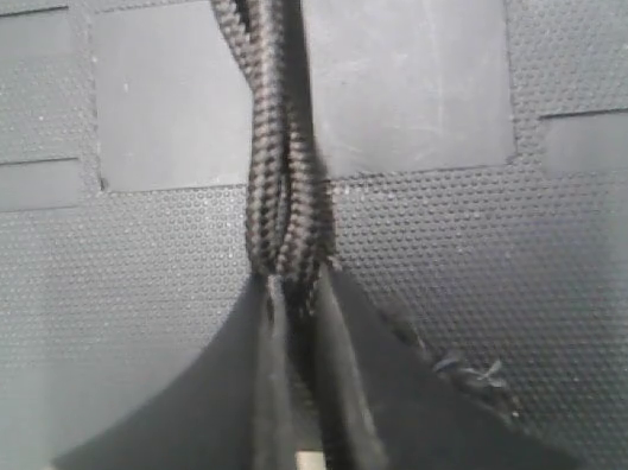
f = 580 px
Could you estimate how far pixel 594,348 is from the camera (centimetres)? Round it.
13 centimetres

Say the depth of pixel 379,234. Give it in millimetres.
132 millimetres

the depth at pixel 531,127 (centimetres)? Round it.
12 centimetres

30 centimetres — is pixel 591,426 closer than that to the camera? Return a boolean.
true

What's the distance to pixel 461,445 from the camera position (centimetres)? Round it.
6 centimetres

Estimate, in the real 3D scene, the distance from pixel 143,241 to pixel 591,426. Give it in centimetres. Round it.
11 centimetres

